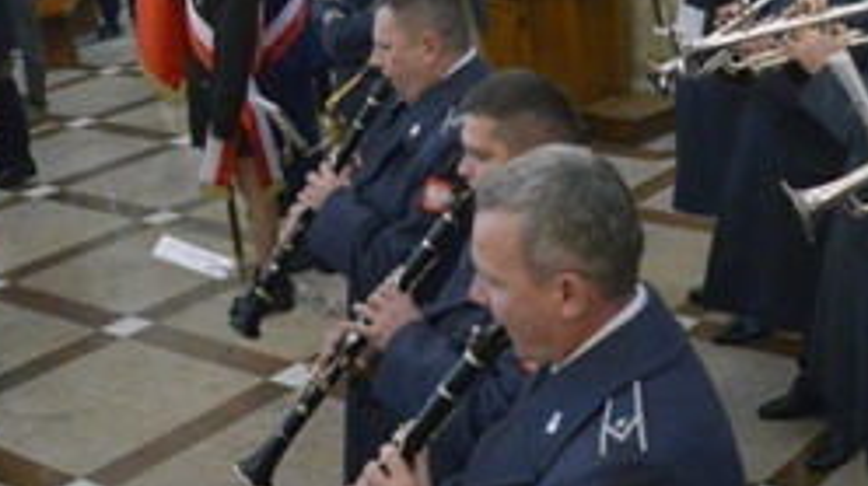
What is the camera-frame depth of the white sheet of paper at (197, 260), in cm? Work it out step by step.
Edge pixels: (154, 243), (233, 273)
True size across the view ~ 21.2 cm
Size in pixels = sqrt((233 - 154)**2 + (273 - 243)**2) = 85 px
Focal length ~ 1460 px
Depth = focal length * true size / size in pixels = 1460 * 21.2 / 85 = 364.1 cm
